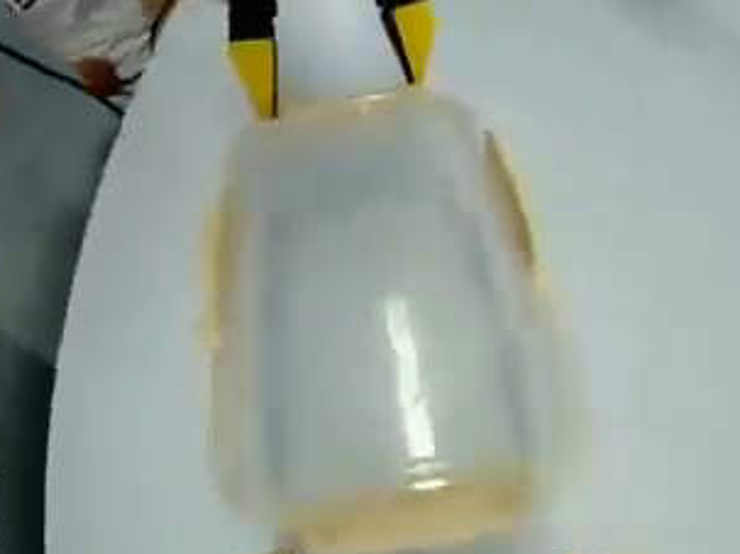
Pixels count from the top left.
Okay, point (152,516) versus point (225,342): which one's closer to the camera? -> point (152,516)
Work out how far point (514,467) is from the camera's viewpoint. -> around 7.5in
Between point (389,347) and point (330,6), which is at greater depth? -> point (330,6)
